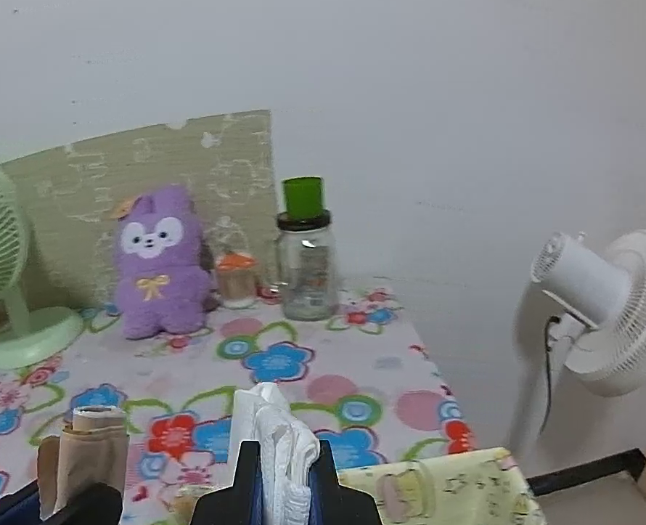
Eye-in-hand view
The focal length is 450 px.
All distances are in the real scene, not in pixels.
straight-line distance point column 590, row 189 to point column 620, row 84:
9 in
point column 587, row 44 distance to camera:
25 in
point column 620, row 84 depth value:
26 in
farther target (point column 590, row 189, point column 639, row 380):
Point column 590, row 189
measured depth of point column 184, row 141:
25 in
Euclidean point column 639, row 380–point column 184, row 141:
30 in
point column 176, row 454 vs point column 50, row 227 nearer camera:
Point column 176, row 454
